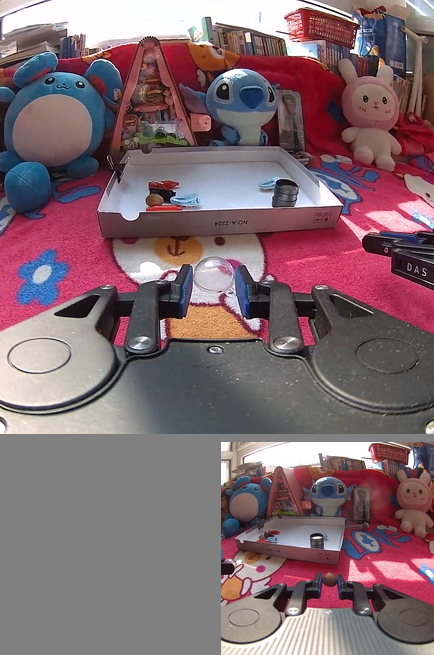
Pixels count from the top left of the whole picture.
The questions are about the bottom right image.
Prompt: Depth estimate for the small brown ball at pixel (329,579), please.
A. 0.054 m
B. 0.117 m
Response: B

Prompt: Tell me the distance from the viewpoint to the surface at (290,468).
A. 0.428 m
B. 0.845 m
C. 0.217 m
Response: A

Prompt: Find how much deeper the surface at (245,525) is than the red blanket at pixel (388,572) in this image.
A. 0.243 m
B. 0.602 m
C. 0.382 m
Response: A

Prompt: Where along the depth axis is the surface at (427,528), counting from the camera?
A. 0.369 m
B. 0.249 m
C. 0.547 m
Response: A

